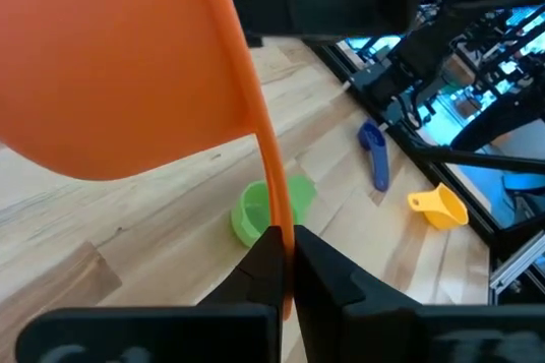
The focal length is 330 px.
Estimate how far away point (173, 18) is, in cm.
7.6
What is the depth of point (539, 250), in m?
0.564
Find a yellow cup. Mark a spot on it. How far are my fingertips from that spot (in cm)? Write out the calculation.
Where the fingertips would meet: at (285, 241), depth ≈ 11.0 cm
Yellow cup: at (440, 204), depth ≈ 51.6 cm
Forward = object depth − fingertip depth = 51.6 − 11.0 = 40.6 cm
Right of the fingertips ≈ 28.3 cm
Down from the fingertips ≈ 1.4 cm
Total distance = √(forward² + right² + down²) = √(40.6² + 28.3² + 1.4²) = 49.5 cm
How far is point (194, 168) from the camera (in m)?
0.340
